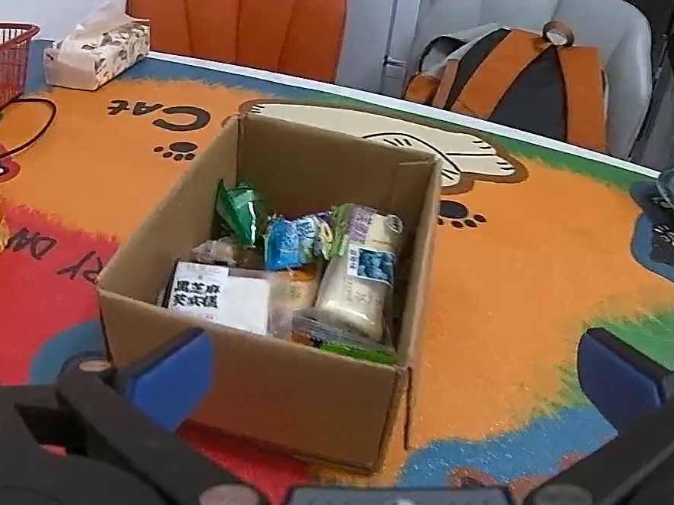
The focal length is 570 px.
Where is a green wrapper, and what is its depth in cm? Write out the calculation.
Position in the image: (240, 208)
Endpoints: (236, 241), (246, 183)
Size in the image = sqrt((246 - 236)^2 + (241 - 183)^2) = 59 px
True size ≈ 4.2 cm
Depth = focal length * true size / size in the image = 570 * 4.2 / 59 = 40.6 cm
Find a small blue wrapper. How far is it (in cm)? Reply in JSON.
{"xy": [291, 236], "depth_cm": 36.9}
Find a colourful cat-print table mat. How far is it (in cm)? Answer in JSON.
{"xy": [525, 300], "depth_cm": 44.6}
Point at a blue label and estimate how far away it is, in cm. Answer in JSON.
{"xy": [364, 280], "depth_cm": 34.0}
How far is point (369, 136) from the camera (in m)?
0.646
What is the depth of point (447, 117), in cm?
73.2
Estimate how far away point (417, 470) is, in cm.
30.1
